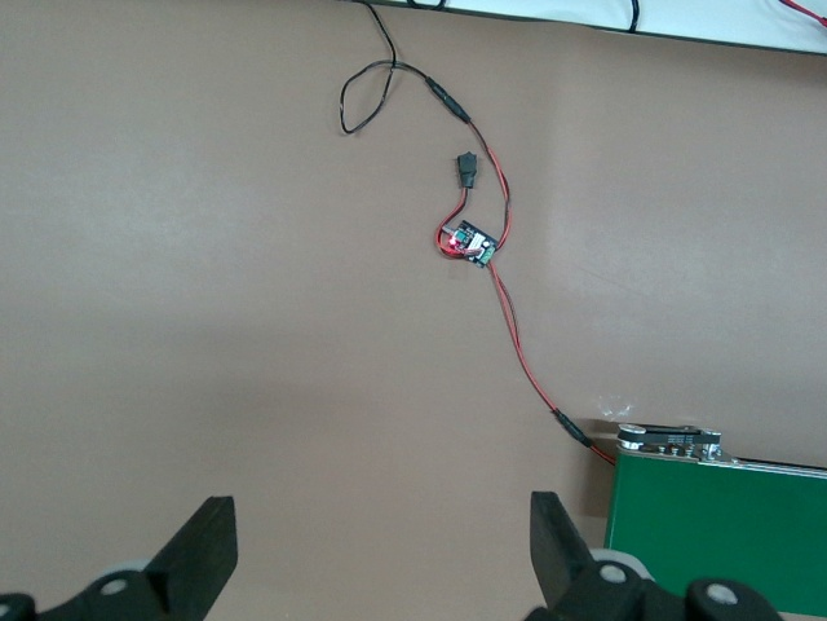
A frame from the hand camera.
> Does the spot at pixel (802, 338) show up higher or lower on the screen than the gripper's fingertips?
Higher
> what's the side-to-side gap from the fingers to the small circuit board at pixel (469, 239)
6.8 centimetres right
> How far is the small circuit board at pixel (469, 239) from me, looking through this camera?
Approx. 56.6 centimetres
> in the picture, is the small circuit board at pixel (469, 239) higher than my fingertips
Yes
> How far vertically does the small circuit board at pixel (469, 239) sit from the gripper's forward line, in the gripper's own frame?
11.2 centimetres up
